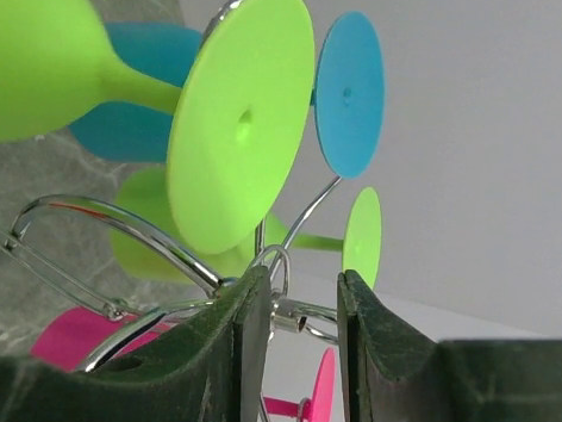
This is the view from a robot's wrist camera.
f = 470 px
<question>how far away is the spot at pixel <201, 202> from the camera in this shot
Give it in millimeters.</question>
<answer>129 mm</answer>
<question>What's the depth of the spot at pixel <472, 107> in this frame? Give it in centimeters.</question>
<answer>51.3 cm</answer>
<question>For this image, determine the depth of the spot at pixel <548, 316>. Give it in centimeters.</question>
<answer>62.9 cm</answer>
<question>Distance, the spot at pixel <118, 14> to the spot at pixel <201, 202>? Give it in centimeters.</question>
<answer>46.9 cm</answer>
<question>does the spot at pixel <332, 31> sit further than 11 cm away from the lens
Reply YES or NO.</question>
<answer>YES</answer>
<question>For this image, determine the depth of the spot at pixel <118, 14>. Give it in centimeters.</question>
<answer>52.0 cm</answer>
